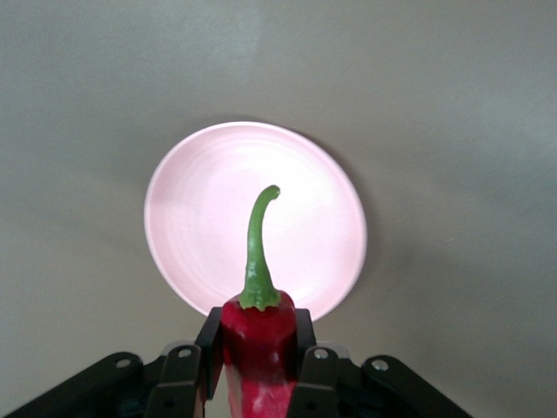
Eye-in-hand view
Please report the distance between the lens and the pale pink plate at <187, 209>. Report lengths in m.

Approx. 0.320 metres

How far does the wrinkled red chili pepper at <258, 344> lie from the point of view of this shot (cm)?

Approx. 12.4 centimetres

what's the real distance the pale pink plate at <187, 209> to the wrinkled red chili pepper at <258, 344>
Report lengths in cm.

Approx. 21.9 centimetres

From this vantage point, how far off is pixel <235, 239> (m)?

Approx. 0.326 metres

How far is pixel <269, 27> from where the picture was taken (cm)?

Approx. 26.6 centimetres

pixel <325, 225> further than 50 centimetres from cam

No

